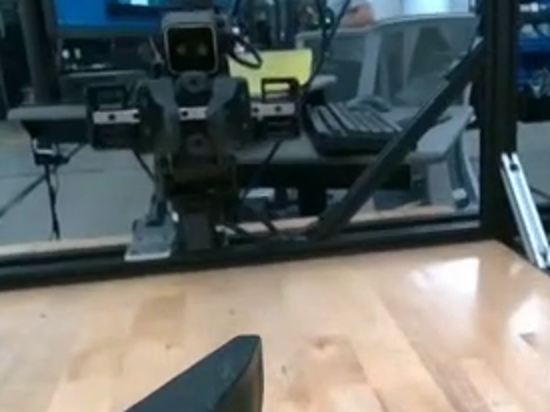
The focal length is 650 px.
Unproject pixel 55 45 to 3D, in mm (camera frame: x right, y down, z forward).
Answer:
(-370, -273, 1164)

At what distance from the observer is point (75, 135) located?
1218mm

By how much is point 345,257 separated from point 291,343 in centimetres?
21.8

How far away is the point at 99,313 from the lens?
0.65m

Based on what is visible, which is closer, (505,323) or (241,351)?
(241,351)

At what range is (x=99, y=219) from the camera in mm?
3397

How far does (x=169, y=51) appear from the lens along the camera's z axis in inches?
22.73

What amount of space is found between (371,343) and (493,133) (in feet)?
1.11

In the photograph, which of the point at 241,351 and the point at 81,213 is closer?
the point at 241,351

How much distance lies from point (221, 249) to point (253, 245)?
37 millimetres

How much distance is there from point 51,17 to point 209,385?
3.701 ft

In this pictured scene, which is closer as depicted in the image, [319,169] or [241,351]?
[241,351]

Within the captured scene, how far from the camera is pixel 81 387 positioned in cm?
51.1

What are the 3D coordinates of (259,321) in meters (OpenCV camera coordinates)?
(-0.013, 0.107, 0.603)

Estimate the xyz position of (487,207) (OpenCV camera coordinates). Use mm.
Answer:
(260, 1, 770)

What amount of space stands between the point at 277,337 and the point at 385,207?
1.710ft

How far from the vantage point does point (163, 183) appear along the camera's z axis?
743mm

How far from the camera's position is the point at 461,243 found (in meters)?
0.77

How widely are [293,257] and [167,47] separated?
290 mm

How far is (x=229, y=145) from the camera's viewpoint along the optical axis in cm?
55.6

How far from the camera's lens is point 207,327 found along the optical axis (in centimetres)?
59.8

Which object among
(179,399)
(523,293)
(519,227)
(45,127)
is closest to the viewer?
(179,399)

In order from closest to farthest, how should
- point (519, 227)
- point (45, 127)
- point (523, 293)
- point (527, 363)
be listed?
point (527, 363) < point (523, 293) < point (519, 227) < point (45, 127)
